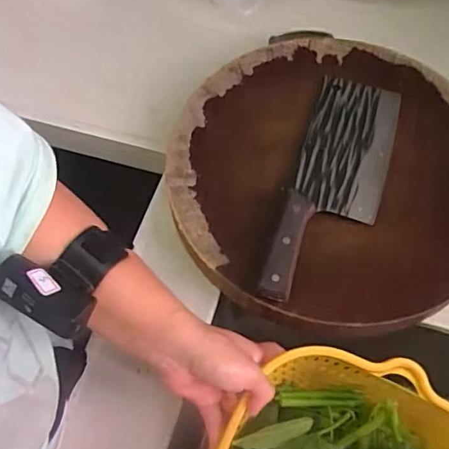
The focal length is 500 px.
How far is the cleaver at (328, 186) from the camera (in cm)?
52.8
